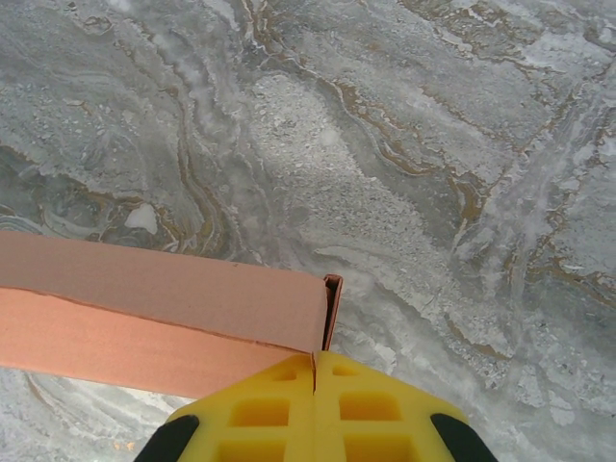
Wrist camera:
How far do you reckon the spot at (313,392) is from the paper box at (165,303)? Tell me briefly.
My estimate is 5.3cm.
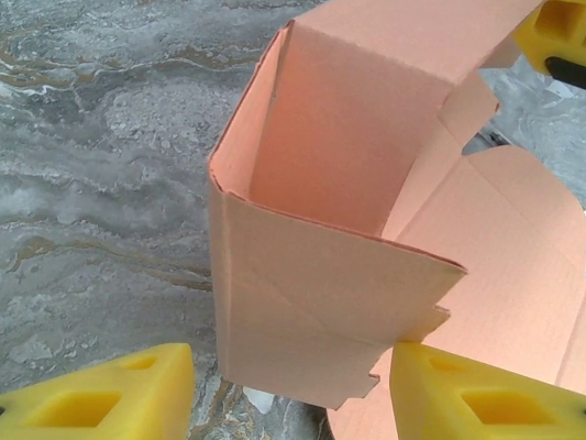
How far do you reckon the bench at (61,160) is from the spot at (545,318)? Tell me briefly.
My estimate is 24.2cm.
